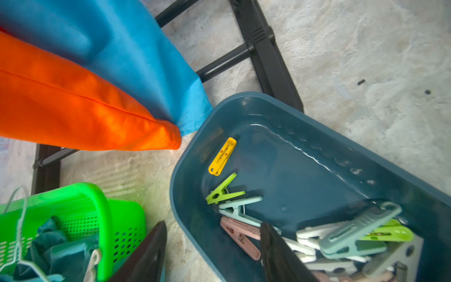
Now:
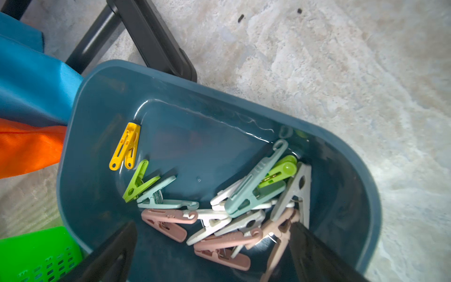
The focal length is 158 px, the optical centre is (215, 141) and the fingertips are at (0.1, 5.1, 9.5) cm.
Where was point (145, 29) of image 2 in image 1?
[279, 71]
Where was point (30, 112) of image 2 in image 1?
[158, 106]
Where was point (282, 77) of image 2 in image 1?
[396, 144]
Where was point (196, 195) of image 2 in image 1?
[277, 221]
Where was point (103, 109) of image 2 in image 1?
[221, 122]
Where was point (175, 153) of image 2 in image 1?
[264, 176]
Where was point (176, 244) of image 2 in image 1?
[250, 260]
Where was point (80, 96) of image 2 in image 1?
[217, 110]
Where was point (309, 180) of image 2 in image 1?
[419, 251]
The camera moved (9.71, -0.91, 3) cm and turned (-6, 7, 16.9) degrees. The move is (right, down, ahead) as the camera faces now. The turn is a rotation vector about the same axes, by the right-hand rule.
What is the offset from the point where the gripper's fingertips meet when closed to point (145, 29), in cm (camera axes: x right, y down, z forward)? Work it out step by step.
In image 1: (279, 71)
Lens distortion: small
With the camera's turn undone = (279, 71) rotated by (6, -7, -16.9) degrees = (235, 40)
Parallax in x = 235 - 145 = 90 px
Pixels from centre = 235 - 215 = 20 px
Depth = (focal length * move right - pixels from centre * move ahead) / parallax = (158 * 9.71 - 20 * 3) / 90 = (1534.18 - 60) / 90 = 1474.18 / 90 = 16.4 cm
Right of the camera ≈ -7.2 cm
Down from the camera ≈ -10.9 cm
From the fingertips = (right, down, depth) - fingertips = (-7.2, -10.9, 16.4) - (0.1, 5.1, 9.5) = (-7.3, -16.0, 6.9) cm
Between the fingers? no
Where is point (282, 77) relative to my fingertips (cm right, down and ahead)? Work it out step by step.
In image 1: (396, 144)
Lens distortion: small
With the camera's turn undone = (396, 144) rotated by (6, -7, -16.9) degrees = (351, 83)
Parallax in x = 351 - 282 = 69 px
Pixels from centre = 351 - 215 = 136 px
Depth = (focal length * move right - pixels from centre * move ahead) / parallax = (158 * 9.71 - 136 * 3) / 69 = (1534.18 - 408) / 69 = 1126.18 / 69 = 16.3 cm
Right of the camera ≈ 6.8 cm
Down from the camera ≈ -6.1 cm
From the fingertips = (right, down, depth) - fingertips = (6.8, -6.1, 16.3) - (0.1, 5.1, 9.5) = (6.7, -11.2, 6.8) cm
Between the fingers? no
